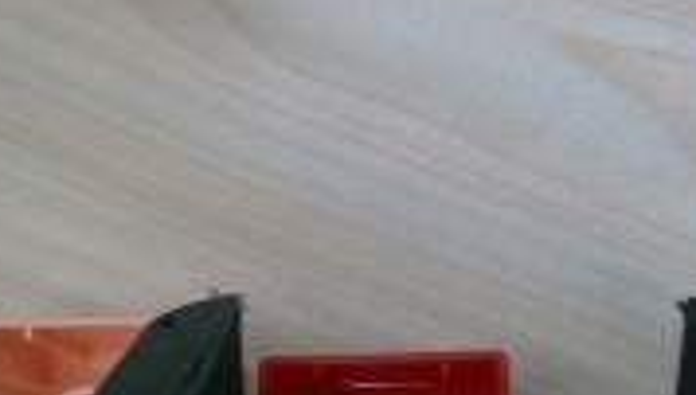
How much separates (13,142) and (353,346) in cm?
7.0

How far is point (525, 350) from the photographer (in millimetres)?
127

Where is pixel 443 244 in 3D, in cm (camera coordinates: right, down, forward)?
(1.5, 0.8, 13.4)

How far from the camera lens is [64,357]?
0.113 meters

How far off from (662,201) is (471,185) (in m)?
0.030

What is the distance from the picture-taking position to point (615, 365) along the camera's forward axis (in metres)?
0.124

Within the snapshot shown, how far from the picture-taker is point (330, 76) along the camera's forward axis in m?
0.147

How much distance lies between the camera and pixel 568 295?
12.9cm

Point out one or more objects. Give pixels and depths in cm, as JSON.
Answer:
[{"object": "peach brick", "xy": [21, 393], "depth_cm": 11.4}]

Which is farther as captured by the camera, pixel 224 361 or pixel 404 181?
pixel 404 181

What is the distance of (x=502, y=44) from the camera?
145mm

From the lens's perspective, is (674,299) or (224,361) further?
(674,299)

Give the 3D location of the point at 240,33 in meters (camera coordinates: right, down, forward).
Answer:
(-0.018, -0.028, 0.152)

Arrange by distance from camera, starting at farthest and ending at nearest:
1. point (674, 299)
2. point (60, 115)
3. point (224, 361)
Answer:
1. point (60, 115)
2. point (674, 299)
3. point (224, 361)

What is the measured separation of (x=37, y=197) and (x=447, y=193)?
0.226 feet

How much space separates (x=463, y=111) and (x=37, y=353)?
75mm

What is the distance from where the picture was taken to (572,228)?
133 mm

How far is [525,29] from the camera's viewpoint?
0.145m
